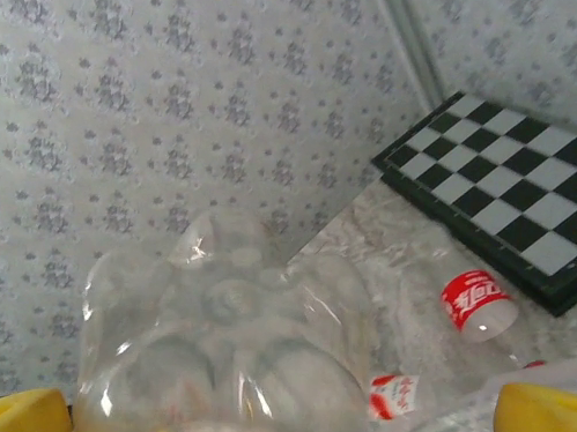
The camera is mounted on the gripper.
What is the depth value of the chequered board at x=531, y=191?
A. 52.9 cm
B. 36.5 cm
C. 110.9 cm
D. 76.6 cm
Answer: A
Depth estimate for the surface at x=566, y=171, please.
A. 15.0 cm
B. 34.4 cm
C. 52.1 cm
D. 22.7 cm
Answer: C
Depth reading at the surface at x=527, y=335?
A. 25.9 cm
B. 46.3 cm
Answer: B
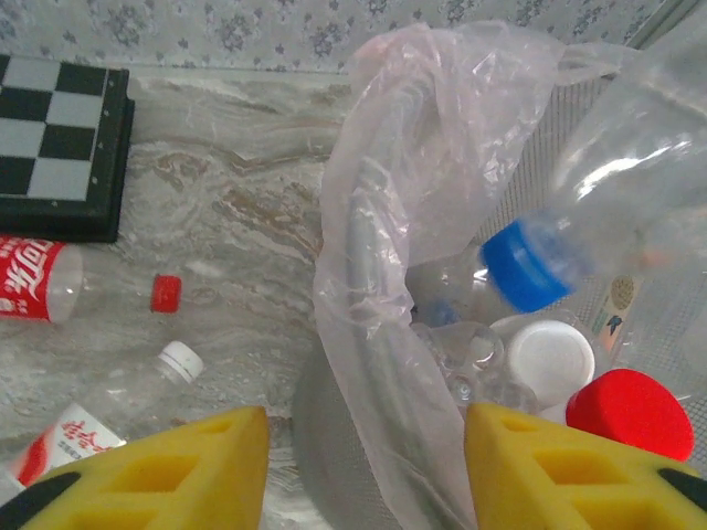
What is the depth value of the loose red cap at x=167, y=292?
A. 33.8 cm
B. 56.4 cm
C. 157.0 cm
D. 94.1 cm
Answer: A
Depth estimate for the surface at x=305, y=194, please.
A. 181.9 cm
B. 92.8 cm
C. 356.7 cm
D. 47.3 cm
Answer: D
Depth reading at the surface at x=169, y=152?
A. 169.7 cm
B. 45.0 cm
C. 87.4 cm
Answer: B
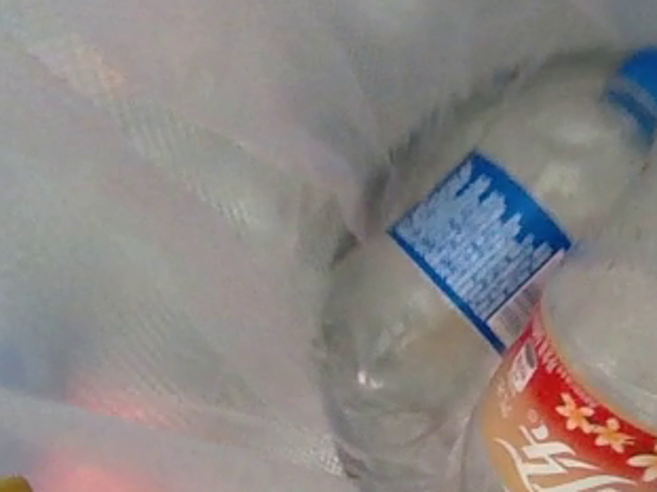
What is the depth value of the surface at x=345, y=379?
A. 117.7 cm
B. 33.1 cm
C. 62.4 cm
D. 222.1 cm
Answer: B
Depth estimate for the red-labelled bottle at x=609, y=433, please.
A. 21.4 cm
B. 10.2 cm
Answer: A
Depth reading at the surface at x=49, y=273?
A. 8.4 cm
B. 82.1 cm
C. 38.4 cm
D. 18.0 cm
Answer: C
